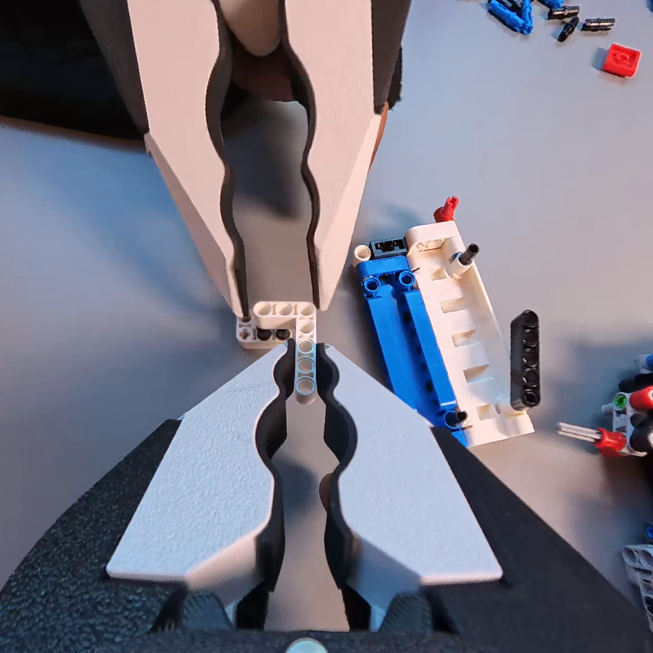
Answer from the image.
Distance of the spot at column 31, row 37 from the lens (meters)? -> 0.214 meters.
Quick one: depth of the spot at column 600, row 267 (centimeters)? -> 20.2 centimeters.
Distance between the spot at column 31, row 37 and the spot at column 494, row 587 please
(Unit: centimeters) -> 29.3 centimeters.
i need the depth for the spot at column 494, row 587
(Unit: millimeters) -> 58 millimeters.
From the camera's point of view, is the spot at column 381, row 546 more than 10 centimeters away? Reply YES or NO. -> NO.
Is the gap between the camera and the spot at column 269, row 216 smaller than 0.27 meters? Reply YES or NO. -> YES.
